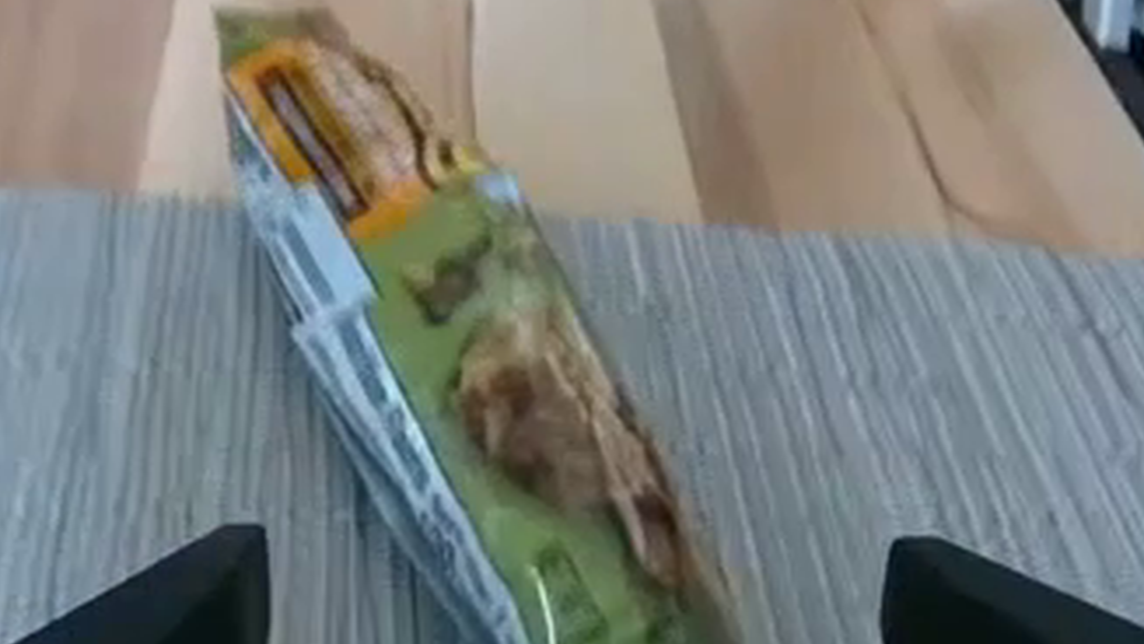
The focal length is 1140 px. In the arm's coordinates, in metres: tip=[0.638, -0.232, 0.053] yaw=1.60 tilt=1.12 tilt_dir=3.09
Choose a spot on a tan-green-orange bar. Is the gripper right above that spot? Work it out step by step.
Tan-green-orange bar: at (495, 456)
Where the gripper would land: (603, 592)
Gap right in the image ≈ -0.012 m
Gap up in the image ≈ 0.012 m
Image right, in the arm's axes = (cos(yaw), sin(yaw)) = (cos(1.60), sin(1.60)) = (-0.029, 1.000)
Image up, in the arm's axes = (-sin(yaw), cos(yaw)) = (-1.000, -0.029)
Move = gap right * image right + gap up * image up = -0.012 * (-0.029, 1.000) + 0.012 * (-1.000, -0.029) = (-0.012, -0.012) m
Goal = tip + move = (0.638, -0.232) + (-0.012, -0.012) = (0.626, -0.244) m
Distance to move = sqrt((-0.012)^2 + (-0.012)^2) = 0.017 m
Lined up (within 0.02 m)? 0.017 < 0.02, so yes
